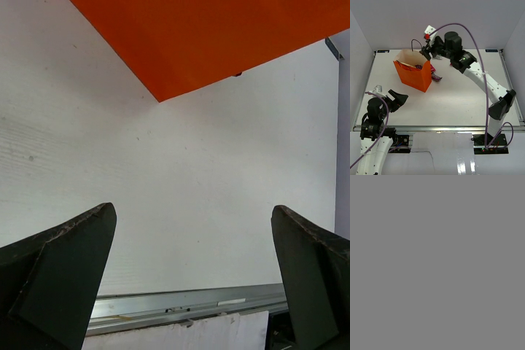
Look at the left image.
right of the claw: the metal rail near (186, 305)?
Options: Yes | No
No

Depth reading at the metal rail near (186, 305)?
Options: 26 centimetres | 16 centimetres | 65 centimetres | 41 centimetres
41 centimetres

